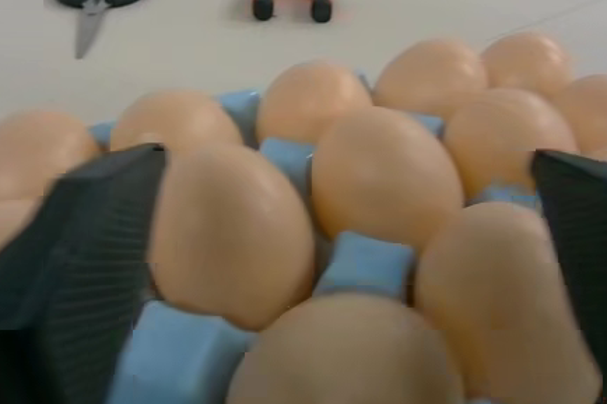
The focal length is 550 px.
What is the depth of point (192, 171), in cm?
13.4
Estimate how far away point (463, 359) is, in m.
0.11
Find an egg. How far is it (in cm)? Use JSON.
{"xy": [347, 380], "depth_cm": 9.5}
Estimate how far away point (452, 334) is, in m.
0.11
